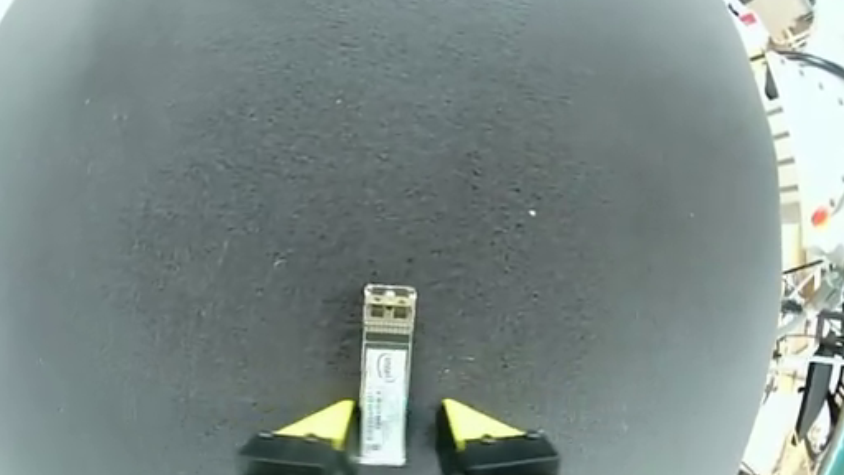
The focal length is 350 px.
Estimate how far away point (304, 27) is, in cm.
10.0
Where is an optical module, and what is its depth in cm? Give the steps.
Position in the image: (386, 355)
Opposite edges: (361, 374), (409, 376)
Apparent size = √((409 - 361)² + (376 - 374)²) = 48 px
True size ≈ 1.4 cm
Depth = focal length · true size / apparent size = 350 · 1.4 / 48 = 10.2 cm
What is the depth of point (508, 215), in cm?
10.5
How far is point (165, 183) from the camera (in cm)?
9.9
